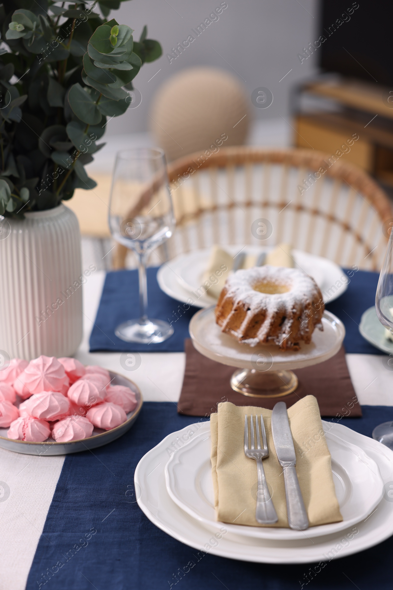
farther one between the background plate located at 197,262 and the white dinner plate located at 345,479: the background plate
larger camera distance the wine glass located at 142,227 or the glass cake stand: the wine glass
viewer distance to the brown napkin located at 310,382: 102.1 centimetres
